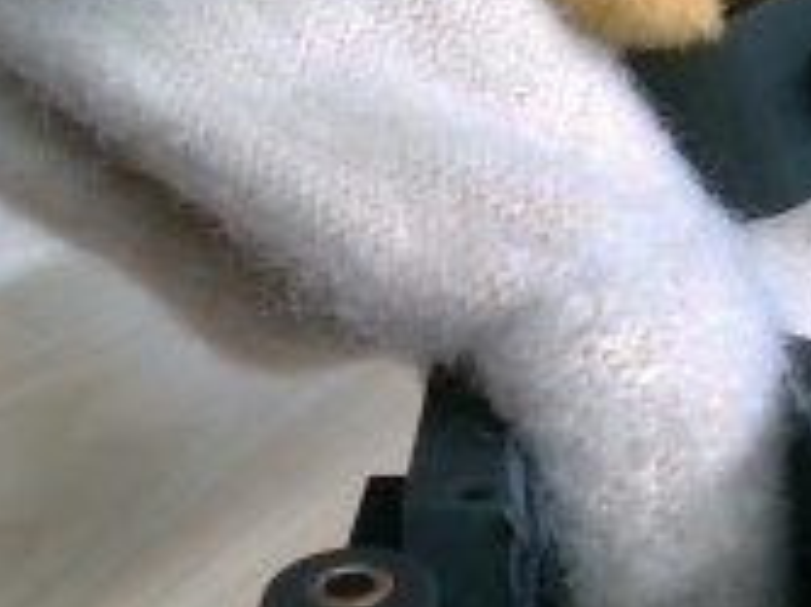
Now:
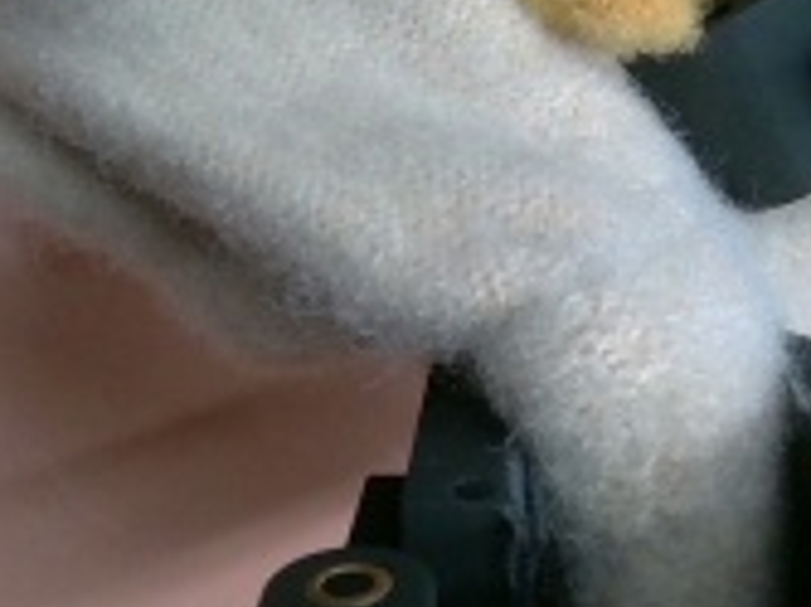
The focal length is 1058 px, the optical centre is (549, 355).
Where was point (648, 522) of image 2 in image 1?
moved
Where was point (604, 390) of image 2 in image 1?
moved
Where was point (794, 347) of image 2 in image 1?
moved
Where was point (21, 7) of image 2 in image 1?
moved
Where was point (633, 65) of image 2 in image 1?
moved
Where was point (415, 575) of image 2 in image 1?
on the gripper
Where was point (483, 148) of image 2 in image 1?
moved
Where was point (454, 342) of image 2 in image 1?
moved
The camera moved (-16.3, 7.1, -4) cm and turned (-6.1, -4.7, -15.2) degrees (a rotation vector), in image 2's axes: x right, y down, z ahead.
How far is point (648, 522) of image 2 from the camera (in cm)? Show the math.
In image 1: it moved, so can't triangulate
Depth ≈ 8.2 cm
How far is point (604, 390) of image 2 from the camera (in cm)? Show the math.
In image 1: it moved, so can't triangulate
Depth ≈ 8.2 cm
